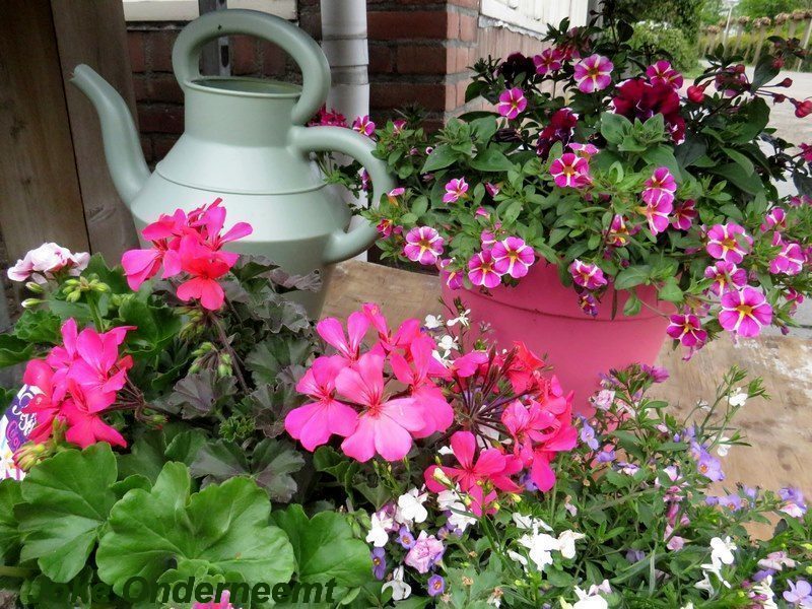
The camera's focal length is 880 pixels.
Camera distance of the surface at (631,192)? I need it in inches. 30.7 in.
Work out how far the pink flower pot at (570,327) is from the watering can spout at (115,133). I need it in inches. 21.7 in.
Please give distance of the watering can handle at (263,31) from the green watering can at (245,150). I need it in inches. 4.9 in.
How far is the watering can spout at (115,133) from where the picture was taken? I need it in inches. 39.1 in.
Judging from the image, how far is the surface at (631,192) from the surface at (463,259)? I need it in inches. 6.4 in.
Can you estimate how far the surface at (587,87) is from the surface at (51,267)? I need it in inches. 21.1 in.
Range to the pink flower pot at (570,327)? I need it in inches. 34.2 in.
